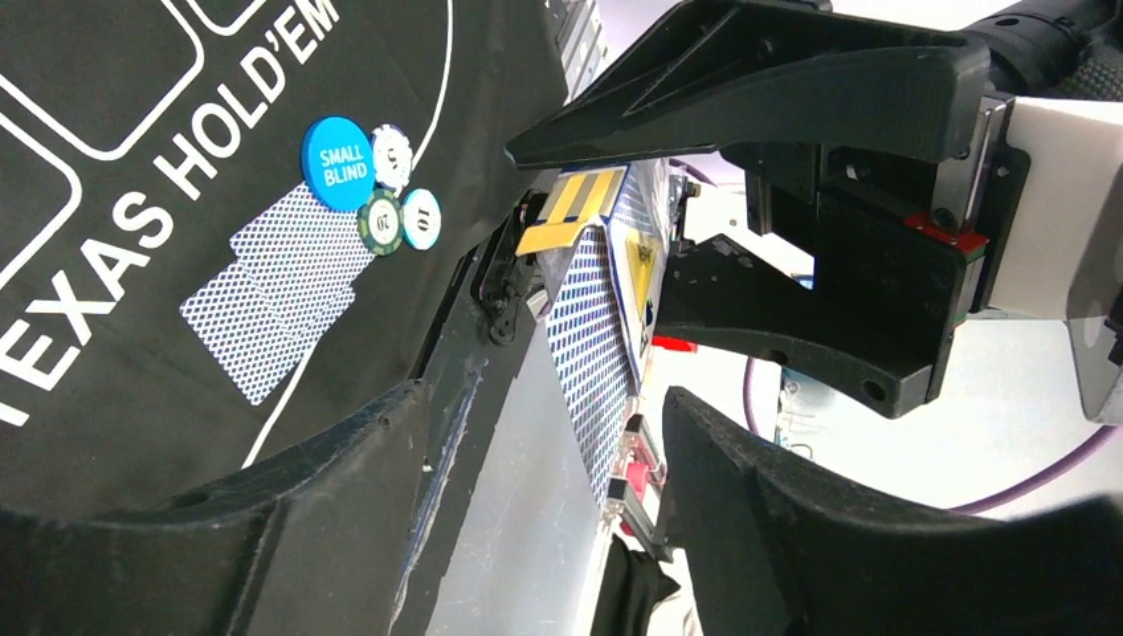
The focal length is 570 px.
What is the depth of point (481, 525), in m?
0.496
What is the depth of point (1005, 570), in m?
0.042
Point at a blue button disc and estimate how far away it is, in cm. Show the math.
Location: (337, 158)
Opposite edges: (338, 117), (338, 210)
Apparent size = 210 - 117 = 93 px
Real size ≈ 4.9 cm
Depth = focal length * real size / apparent size = 570 * 4.9 / 93 = 30.0 cm
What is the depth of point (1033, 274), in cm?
14.4
